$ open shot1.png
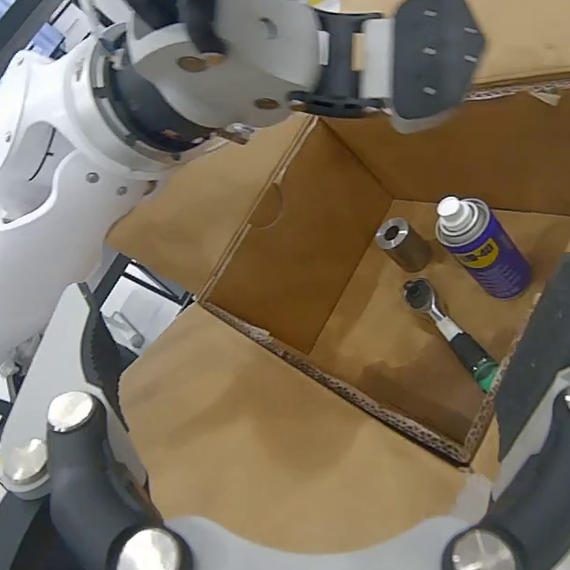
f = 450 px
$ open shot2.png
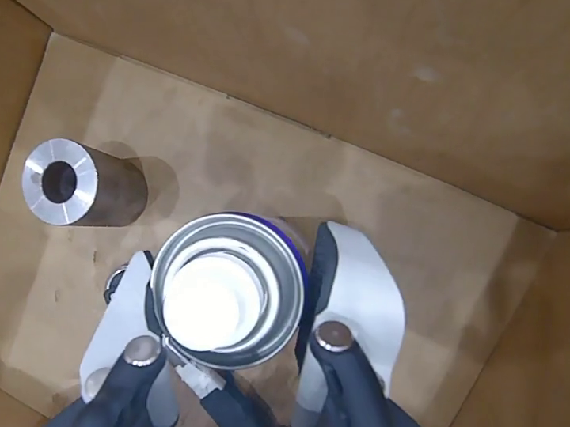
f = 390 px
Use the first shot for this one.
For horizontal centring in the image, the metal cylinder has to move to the left.
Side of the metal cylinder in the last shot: left.
